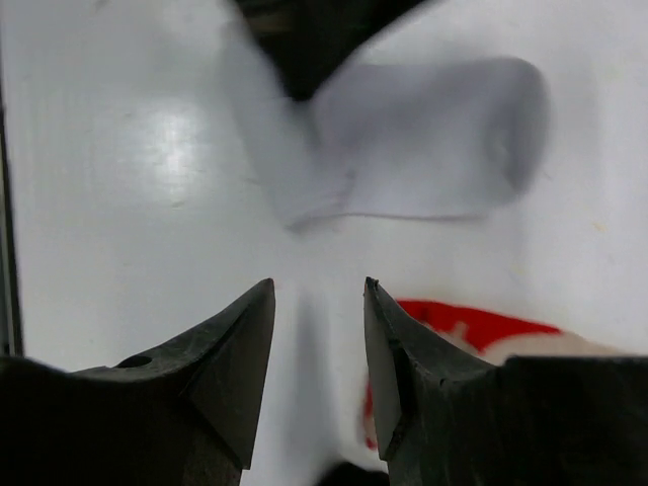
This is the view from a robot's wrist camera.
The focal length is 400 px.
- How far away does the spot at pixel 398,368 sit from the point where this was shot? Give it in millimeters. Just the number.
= 74
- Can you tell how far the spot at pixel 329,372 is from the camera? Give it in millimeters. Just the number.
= 213
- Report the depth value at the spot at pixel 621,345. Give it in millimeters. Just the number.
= 235
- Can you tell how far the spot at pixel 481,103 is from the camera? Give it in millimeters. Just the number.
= 221
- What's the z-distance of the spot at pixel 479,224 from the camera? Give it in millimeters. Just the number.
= 222
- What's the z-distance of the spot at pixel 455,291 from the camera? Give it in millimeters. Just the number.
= 221
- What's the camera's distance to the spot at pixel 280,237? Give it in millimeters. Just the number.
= 208
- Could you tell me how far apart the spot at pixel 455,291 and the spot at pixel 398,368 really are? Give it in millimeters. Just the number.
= 158
